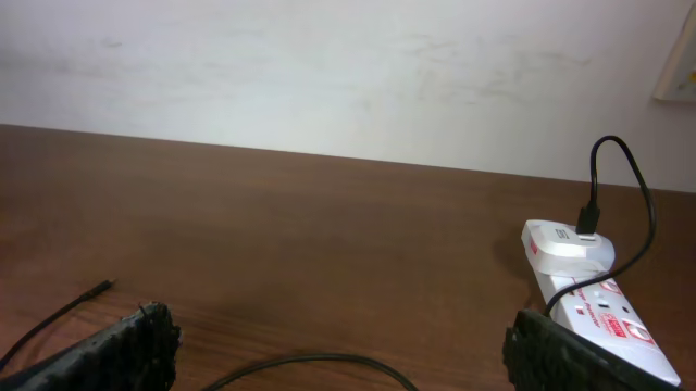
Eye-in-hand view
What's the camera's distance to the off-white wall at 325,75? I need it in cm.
58 cm.
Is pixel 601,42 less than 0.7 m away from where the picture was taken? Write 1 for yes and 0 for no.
1
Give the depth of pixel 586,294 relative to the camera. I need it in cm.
Depth: 31 cm.
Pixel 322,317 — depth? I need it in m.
Somewhere near 0.32 m.
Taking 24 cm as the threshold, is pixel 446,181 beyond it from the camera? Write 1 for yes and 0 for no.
1
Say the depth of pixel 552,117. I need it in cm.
The camera is 55 cm from pixel 552,117.
